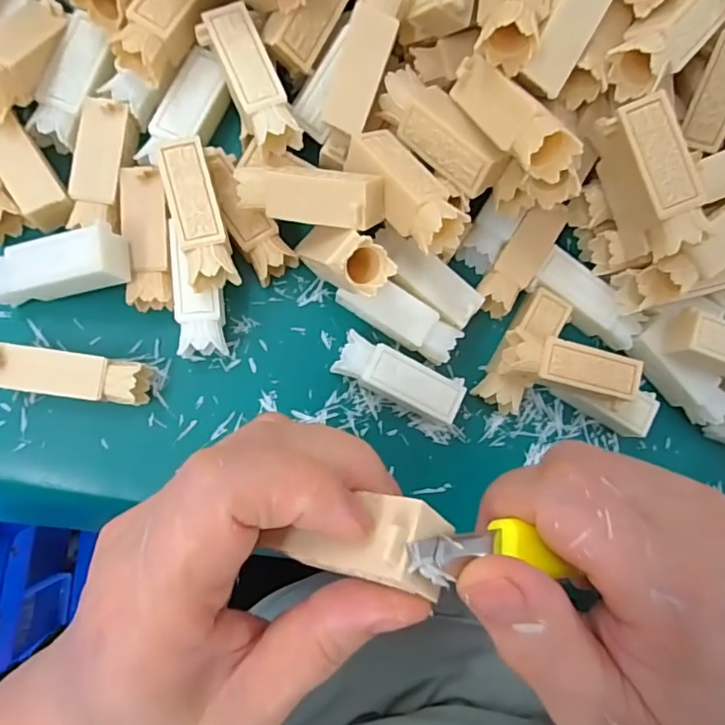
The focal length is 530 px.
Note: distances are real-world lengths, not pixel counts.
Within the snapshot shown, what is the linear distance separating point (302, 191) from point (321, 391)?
0.093 m

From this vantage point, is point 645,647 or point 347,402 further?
point 347,402

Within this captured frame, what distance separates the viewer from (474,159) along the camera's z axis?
0.225 meters

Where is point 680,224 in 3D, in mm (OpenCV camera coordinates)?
(126, -54, 209)

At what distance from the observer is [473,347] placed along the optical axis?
10.95 inches

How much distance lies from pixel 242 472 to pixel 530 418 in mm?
199

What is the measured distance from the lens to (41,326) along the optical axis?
0.255m

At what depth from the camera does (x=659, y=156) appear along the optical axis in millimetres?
209

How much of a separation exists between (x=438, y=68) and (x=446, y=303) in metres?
0.105

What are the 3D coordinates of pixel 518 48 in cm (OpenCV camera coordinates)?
(6.1, -12.1, 21.1)

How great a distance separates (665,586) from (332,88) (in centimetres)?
22.1

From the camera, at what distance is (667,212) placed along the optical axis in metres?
0.209

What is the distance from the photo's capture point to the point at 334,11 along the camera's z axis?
246 mm

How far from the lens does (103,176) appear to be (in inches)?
9.72

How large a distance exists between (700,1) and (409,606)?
24.9cm

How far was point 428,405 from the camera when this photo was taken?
0.249 metres

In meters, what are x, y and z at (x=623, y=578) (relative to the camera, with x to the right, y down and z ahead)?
(0.064, 0.053, 0.125)

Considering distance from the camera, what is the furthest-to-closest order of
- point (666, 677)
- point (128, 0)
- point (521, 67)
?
point (128, 0) > point (521, 67) > point (666, 677)

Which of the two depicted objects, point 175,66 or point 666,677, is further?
point 175,66

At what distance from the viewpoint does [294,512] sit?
0.363 feet

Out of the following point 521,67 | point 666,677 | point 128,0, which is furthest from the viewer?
point 128,0

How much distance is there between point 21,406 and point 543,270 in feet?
0.833

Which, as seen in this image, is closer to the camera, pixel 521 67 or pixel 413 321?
pixel 521 67
